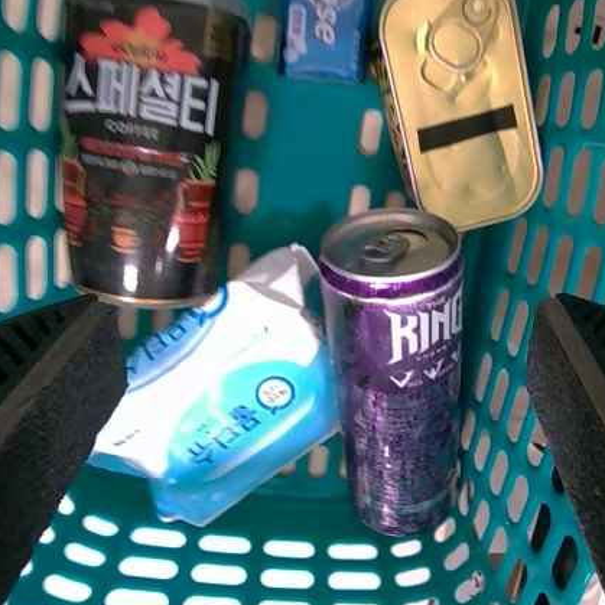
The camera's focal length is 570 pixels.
1. How wide must the gripper open to fit around the can at (392, 269) (centimetres)?
~5.0 centimeters.
2. Measure the packet at (228, 399) to the can at (392, 269), straight line. (Unit: centimetres)
~11.0 centimeters.
3. Which of these is closer to the viewer: the packet at (228, 399) or the can at (392, 269)?
The can.
